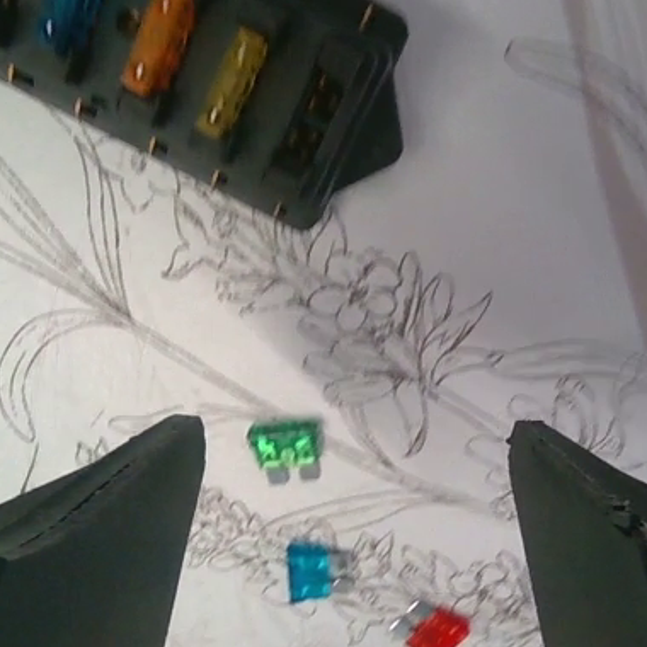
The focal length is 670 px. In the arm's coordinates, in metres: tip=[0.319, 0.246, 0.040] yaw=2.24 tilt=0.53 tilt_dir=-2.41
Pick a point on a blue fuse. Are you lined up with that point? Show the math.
Blue fuse: at (317, 567)
Spot straight below the gripper: (350, 377)
Error right in the picture: about -0.011 m
Error up in the picture: about -0.060 m
Picture right, in the arm's axes = (cos(yaw), sin(yaw)) = (cos(2.24), sin(2.24)) = (-0.620, 0.784)
Picture up, in the arm's axes = (-sin(yaw), cos(yaw)) = (-0.784, -0.620)
Move = error right * picture right + error up * picture up = -0.011 * (-0.620, 0.784) + (-0.060) * (-0.784, -0.620) = (0.054, 0.029) m
New position = tip + move = (0.319, 0.246) + (0.054, 0.029) = (0.373, 0.275) m
Length of the move = sqrt(0.054^2 + 0.029^2) = 0.061 m
Lined up (within 0.02 m)? 0.061 >= 0.02, so no
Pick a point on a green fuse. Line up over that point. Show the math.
Green fuse: at (283, 445)
Spot straight below the gripper: (350, 377)
Error right in the picture: about -0.019 m
Error up in the picture: about -0.019 m
Picture right, in the arm's axes = (cos(yaw), sin(yaw)) = (cos(2.24), sin(2.24)) = (-0.620, 0.784)
Picture up, in the arm's axes = (-sin(yaw), cos(yaw)) = (-0.784, -0.620)
Move = error right * picture right + error up * picture up = -0.019 * (-0.620, 0.784) + (-0.019) * (-0.784, -0.620) = (0.027, -0.003) m
New position = tip + move = (0.319, 0.246) + (0.027, -0.003) = (0.346, 0.243) m
Length of the move = sqrt(0.027^2 + (-0.003)^2) = 0.027 m
Lined up already (within 0.02 m)? 0.027 >= 0.02, so no
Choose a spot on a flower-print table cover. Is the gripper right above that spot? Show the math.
Flower-print table cover: at (630, 237)
Spot straight below the gripper: (350, 377)
Error right in the picture: about 0.069 m
Error up in the picture: about 0.039 m
Picture right, in the arm's axes = (cos(yaw), sin(yaw)) = (cos(2.24), sin(2.24)) = (-0.620, 0.784)
Picture up, in the arm's axes = (-sin(yaw), cos(yaw)) = (-0.784, -0.620)
Move = error right * picture right + error up * picture up = 0.069 * (-0.620, 0.784) + 0.039 * (-0.784, -0.620) = (-0.073, 0.030) m
New position = tip + move = (0.319, 0.246) + (-0.073, 0.030) = (0.246, 0.276) m
Length of the move = sqrt((-0.073)^2 + 0.030^2) = 0.079 m
Lined up (within 0.02 m)? 0.079 >= 0.02, so no
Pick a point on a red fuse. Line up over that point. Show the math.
Red fuse: at (431, 629)
Spot straight below the gripper: (350, 377)
Error right in the picture: about 0.024 m
Error up in the picture: about -0.084 m
Picture right, in the arm's axes = (cos(yaw), sin(yaw)) = (cos(2.24), sin(2.24)) = (-0.620, 0.784)
Picture up, in the arm's axes = (-sin(yaw), cos(yaw)) = (-0.784, -0.620)
Move = error right * picture right + error up * picture up = 0.024 * (-0.620, 0.784) + (-0.084) * (-0.784, -0.620) = (0.051, 0.071) m
New position = tip + move = (0.319, 0.246) + (0.051, 0.071) = (0.370, 0.317) m
Length of the move = sqrt(0.051^2 + 0.071^2) = 0.087 m
Lined up already (within 0.02 m)? 0.087 >= 0.02, so no
